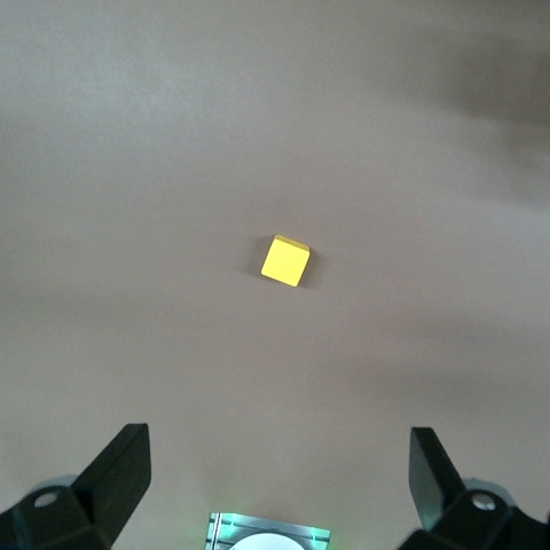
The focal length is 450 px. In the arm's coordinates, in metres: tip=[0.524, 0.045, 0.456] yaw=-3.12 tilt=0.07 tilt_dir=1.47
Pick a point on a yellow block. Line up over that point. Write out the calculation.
Yellow block: at (285, 260)
Going straight down, the gripper lands at: (304, 264)
Gap right in the picture ≈ -0.023 m
Gap up in the picture ≈ 0.004 m
Picture right, in the arm's axes = (cos(yaw), sin(yaw)) = (cos(-3.12), sin(-3.12)) = (-1.000, -0.022)
Picture up, in the arm's axes = (-sin(yaw), cos(yaw)) = (0.022, -1.000)
Move = gap right * picture right + gap up * picture up = -0.023 * (-1.000, -0.022) + 0.004 * (0.022, -1.000) = (0.023, -0.003) m
Goal = tip + move = (0.524, 0.045) + (0.023, -0.003) = (0.547, 0.042) m
Length of the move = sqrt(0.023^2 + (-0.003)^2) = 0.023 m
Lined up to begin with (within 0.02 m)? 0.023 >= 0.02, so no
